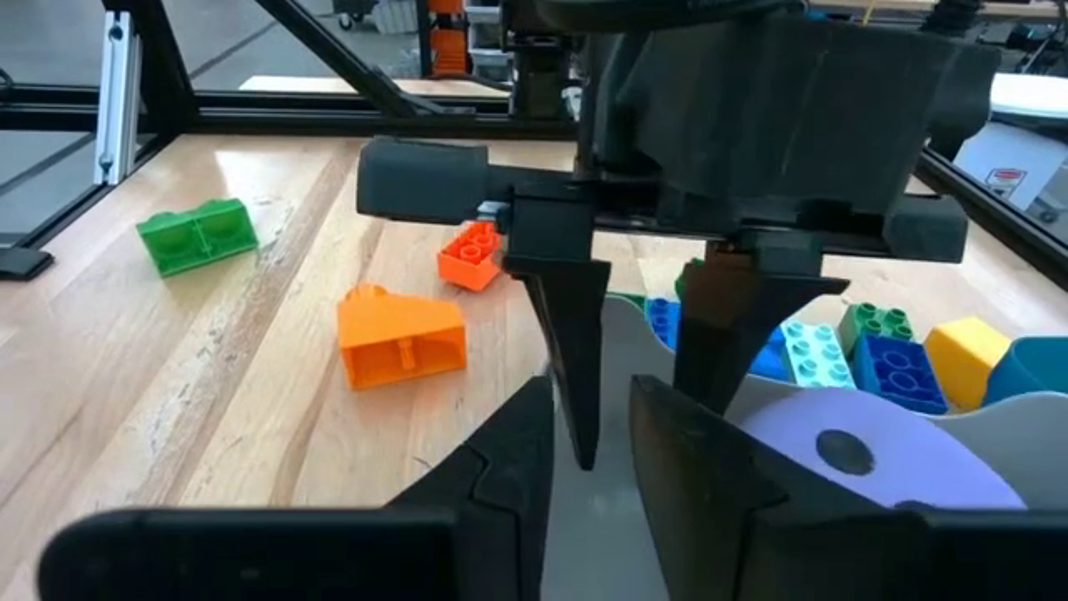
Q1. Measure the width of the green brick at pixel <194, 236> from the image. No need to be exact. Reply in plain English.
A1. The green brick at pixel <194, 236> has a width of 3 centimeters.

